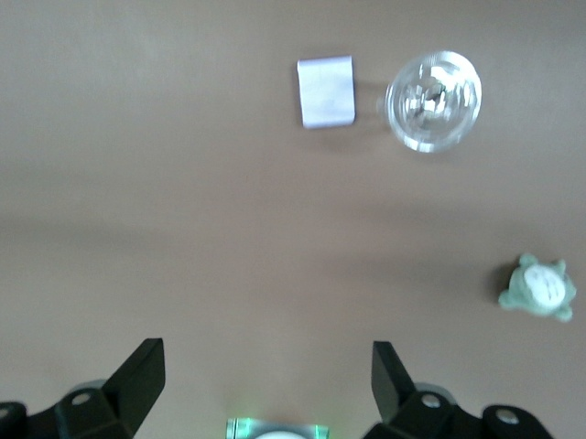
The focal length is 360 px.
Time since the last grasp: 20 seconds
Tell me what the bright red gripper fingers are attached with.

The gripper fingers are black, not red.

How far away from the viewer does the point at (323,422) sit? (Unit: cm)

67.4

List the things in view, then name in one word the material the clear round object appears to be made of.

Glass

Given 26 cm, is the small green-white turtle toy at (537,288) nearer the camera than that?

Nope

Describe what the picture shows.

A robot gripper's two black fingers reach over a plain beige-grey surface holding a white rectangular object, a clear round glass-like object, a small green and white toy, and a partly visible green and white item at the bottom edge.

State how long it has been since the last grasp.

It has been 20 seconds since the last grasp.

